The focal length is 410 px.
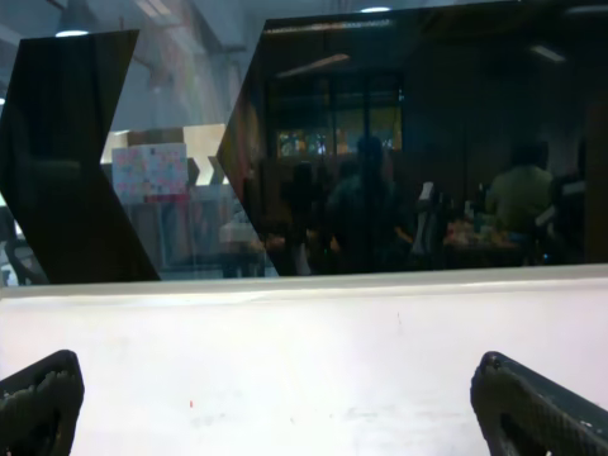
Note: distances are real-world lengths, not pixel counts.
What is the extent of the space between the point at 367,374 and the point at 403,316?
116 millimetres

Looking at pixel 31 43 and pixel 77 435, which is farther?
pixel 77 435

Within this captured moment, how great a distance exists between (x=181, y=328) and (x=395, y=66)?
55.3cm

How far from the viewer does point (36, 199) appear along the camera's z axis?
27.28 inches

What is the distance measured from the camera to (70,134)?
0.678m

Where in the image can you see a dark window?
(374, 151)

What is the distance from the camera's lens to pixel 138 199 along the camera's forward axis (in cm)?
69.7

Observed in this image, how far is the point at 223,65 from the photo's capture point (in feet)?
2.185

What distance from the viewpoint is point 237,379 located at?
2.274ft

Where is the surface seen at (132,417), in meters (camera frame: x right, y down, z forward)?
(-0.303, 0.334, 0.702)

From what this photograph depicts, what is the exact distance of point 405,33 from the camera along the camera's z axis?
0.658m

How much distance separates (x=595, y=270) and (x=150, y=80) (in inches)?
31.35

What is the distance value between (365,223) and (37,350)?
61.0 centimetres

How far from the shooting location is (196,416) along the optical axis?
0.702 metres

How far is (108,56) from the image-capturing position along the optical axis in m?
0.660

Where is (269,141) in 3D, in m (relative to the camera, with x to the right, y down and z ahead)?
(-0.059, -0.145, 0.685)
